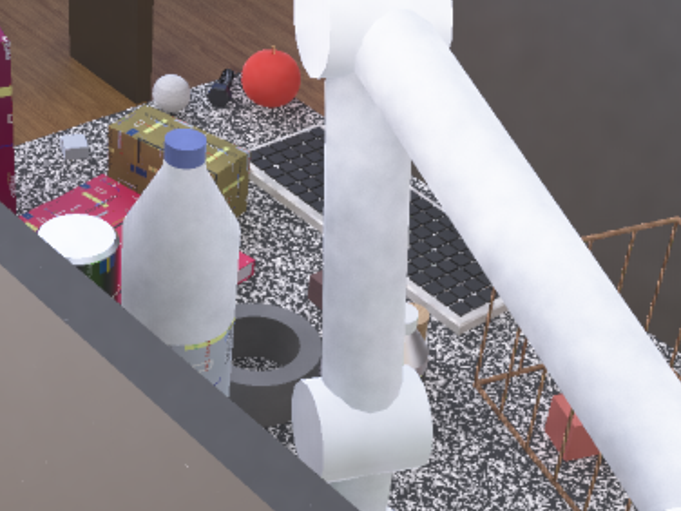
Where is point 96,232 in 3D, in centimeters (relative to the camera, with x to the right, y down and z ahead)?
(-21.4, -2.0, 130.2)

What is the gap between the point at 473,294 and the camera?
1.44 meters

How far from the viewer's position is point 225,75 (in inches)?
68.37

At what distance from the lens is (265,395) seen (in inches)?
49.61

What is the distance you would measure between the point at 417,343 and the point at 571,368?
43.1 centimetres

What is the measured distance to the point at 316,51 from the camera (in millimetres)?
948

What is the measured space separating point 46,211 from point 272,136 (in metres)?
0.30

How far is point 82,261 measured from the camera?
1.27m

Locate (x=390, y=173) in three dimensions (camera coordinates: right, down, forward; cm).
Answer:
(3.3, -5.5, 97.7)

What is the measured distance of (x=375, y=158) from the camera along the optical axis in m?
0.97

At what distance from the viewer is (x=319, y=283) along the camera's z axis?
4.633ft

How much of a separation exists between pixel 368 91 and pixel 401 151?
0.199 feet

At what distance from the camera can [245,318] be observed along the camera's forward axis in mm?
1328

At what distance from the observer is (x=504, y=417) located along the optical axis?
1.31 metres

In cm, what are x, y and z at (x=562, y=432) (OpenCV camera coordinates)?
(19.5, 15.5, 128.1)
